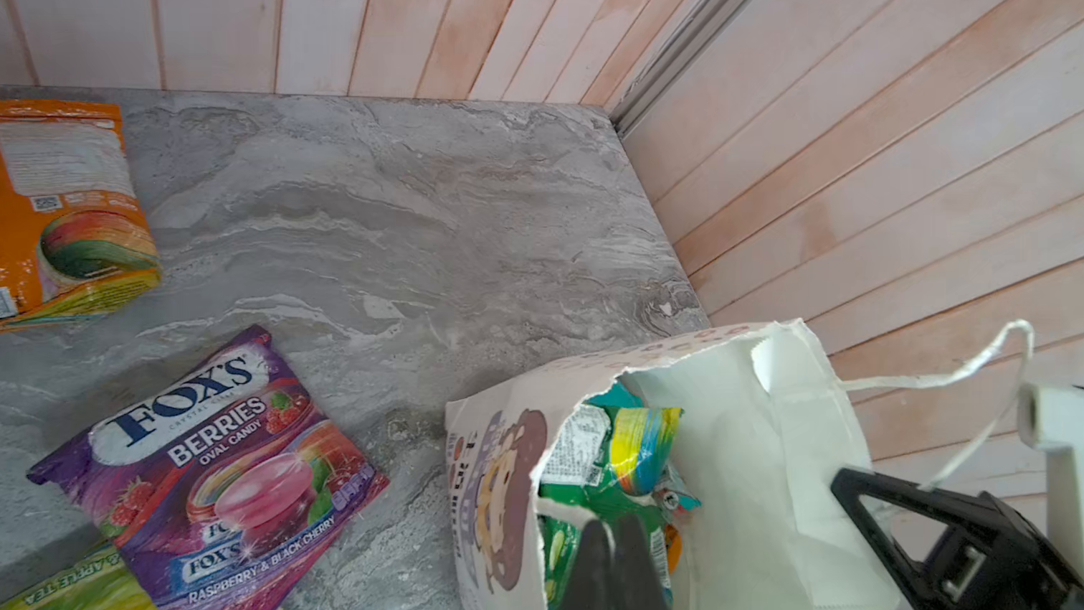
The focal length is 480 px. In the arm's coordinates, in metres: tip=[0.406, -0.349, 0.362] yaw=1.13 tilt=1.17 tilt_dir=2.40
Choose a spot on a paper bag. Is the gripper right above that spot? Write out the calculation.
Paper bag: pixel (785, 593)
Spot straight below the gripper: (325, 600)
Gap right in the picture ≈ 0.229 m
Gap up in the picture ≈ 0.000 m
Picture right, in the arm's axes = (cos(yaw), sin(yaw)) = (cos(1.13), sin(1.13)) = (0.427, 0.904)
Picture up, in the arm's axes = (-sin(yaw), cos(yaw)) = (-0.904, 0.427)
Move = gap right × picture right + gap up × picture up = 0.229 × (0.427, 0.904) + 0.000 × (-0.904, 0.427) = (0.098, 0.207) m
Target = tip + move = (0.406, -0.349) + (0.098, 0.207) = (0.504, -0.142) m
Distance to move = √(0.098² + 0.207²) = 0.229 m
Lined up (within 0.02 m)? 0.229 ≥ 0.02, so no
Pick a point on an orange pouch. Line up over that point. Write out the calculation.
Orange pouch: pixel (44, 241)
Spot straight below the gripper: (325, 600)
Gap right in the picture ≈ -0.212 m
Gap up in the picture ≈ 0.165 m
Picture right, in the arm's axes = (cos(yaw), sin(yaw)) = (cos(1.13), sin(1.13)) = (0.427, 0.904)
Picture up, in the arm's axes = (-sin(yaw), cos(yaw)) = (-0.904, 0.427)
Move = gap right × picture right + gap up × picture up = -0.212 × (0.427, 0.904) + 0.165 × (-0.904, 0.427) = (-0.240, -0.121) m
Target = tip + move = (0.406, -0.349) + (-0.240, -0.121) = (0.166, -0.470) m
Distance to move = √((-0.240)² + (-0.121)²) = 0.269 m
Lined up to begin with (within 0.02 m)? 0.269 ≥ 0.02, so no
